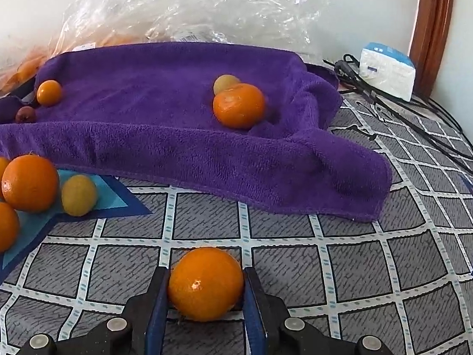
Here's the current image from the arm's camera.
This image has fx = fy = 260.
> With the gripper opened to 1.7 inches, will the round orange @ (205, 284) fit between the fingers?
yep
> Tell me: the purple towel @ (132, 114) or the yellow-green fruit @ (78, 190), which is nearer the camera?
the yellow-green fruit
